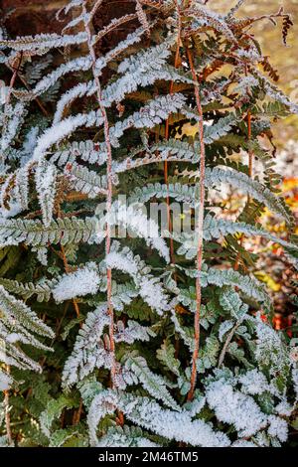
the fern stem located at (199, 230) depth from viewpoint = 90 cm.
